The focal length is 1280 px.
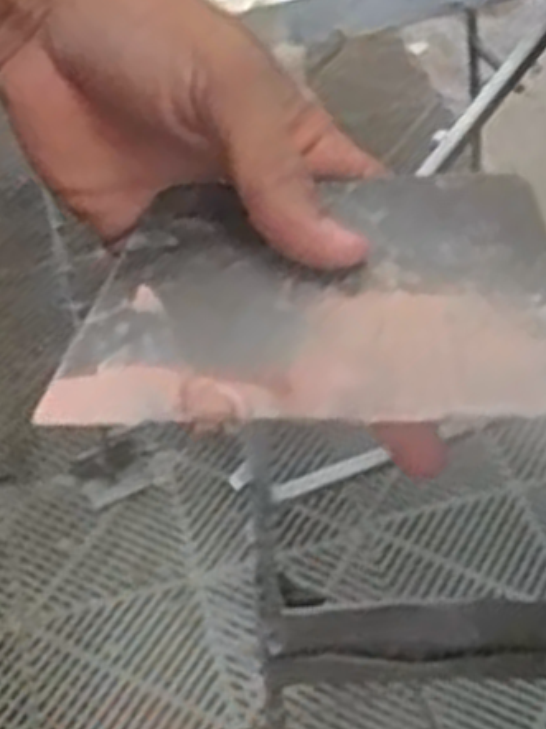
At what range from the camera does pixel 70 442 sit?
158.4 cm

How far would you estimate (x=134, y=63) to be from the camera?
1.198 ft

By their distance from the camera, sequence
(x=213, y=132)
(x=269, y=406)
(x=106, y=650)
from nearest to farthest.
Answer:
(x=269, y=406)
(x=213, y=132)
(x=106, y=650)

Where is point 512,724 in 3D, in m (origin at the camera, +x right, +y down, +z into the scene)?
(0.222, 0.332, 1.209)

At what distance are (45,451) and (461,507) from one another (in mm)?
511

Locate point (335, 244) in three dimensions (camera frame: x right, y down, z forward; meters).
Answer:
(0.017, -0.033, 0.355)

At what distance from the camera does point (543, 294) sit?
1.135 ft

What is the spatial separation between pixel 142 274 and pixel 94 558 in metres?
1.15

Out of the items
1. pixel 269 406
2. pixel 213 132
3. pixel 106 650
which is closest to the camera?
pixel 269 406

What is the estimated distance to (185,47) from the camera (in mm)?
358

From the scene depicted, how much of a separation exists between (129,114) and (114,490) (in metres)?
1.19

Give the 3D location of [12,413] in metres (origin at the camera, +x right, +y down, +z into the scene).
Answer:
(-0.331, 0.060, 1.671)

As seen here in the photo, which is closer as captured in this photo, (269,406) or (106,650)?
(269,406)

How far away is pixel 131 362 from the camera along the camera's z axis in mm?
346

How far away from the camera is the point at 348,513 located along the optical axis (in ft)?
4.87

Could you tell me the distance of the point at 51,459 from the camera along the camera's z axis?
5.212ft

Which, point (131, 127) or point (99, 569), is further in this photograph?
point (99, 569)

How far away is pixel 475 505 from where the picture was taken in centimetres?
150.4

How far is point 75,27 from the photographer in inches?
14.72

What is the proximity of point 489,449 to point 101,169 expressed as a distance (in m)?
1.17

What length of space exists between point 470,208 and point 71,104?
127 millimetres

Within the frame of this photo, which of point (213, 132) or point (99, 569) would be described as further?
point (99, 569)

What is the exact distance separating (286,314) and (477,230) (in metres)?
0.06
